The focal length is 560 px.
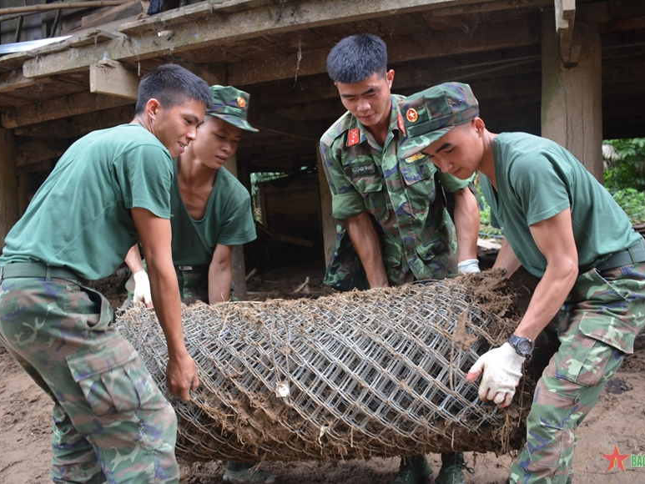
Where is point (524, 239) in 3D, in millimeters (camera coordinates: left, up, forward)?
(-823, 9, 2254)

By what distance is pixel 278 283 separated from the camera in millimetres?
8784

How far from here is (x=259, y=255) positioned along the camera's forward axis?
10.4m

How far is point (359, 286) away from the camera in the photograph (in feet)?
11.2

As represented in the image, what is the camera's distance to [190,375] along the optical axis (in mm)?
2115

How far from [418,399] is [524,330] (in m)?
0.44

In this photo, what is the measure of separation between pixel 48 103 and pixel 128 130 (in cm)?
514

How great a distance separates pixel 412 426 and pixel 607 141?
1739 centimetres

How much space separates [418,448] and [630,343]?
0.88 metres

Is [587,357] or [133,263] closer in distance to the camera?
[587,357]

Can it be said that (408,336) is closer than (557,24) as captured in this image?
Yes

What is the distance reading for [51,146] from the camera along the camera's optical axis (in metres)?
8.27

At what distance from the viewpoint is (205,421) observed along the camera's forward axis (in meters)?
2.22

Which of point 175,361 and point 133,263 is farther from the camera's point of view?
point 133,263

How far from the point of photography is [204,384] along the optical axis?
2.18 meters

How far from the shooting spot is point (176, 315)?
207cm

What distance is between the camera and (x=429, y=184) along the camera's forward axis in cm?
298

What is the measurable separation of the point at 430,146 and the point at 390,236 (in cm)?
109

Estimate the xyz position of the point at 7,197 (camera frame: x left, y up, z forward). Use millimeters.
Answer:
(3979, 565, 7089)

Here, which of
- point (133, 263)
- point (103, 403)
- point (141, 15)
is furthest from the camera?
point (141, 15)

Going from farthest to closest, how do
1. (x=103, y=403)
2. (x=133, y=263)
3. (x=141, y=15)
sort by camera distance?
(x=141, y=15) > (x=133, y=263) > (x=103, y=403)

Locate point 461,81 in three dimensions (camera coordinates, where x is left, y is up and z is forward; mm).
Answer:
(-1452, 1684, 5804)

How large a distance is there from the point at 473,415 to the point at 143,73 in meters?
4.25
